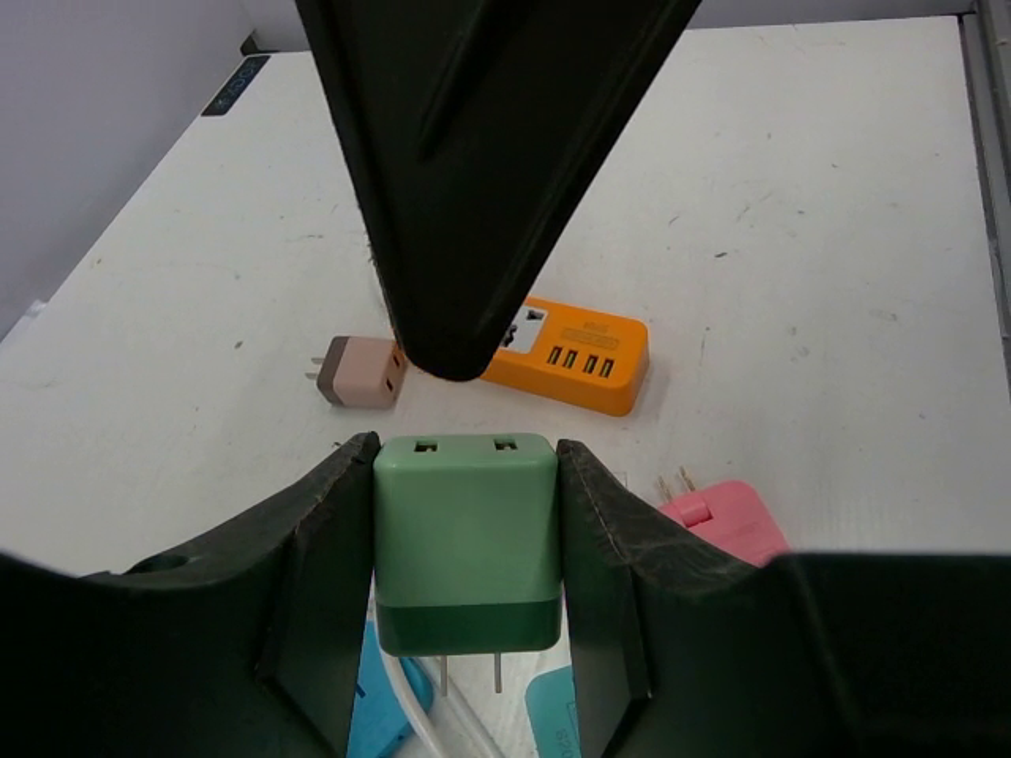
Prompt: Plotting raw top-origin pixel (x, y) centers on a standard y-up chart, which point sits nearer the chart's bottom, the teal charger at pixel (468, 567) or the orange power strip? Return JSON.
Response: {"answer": "the orange power strip"}

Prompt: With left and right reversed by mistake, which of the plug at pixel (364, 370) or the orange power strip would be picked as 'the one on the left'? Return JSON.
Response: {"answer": "the orange power strip"}

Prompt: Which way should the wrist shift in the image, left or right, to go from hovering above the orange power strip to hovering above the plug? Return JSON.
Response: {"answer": "left"}

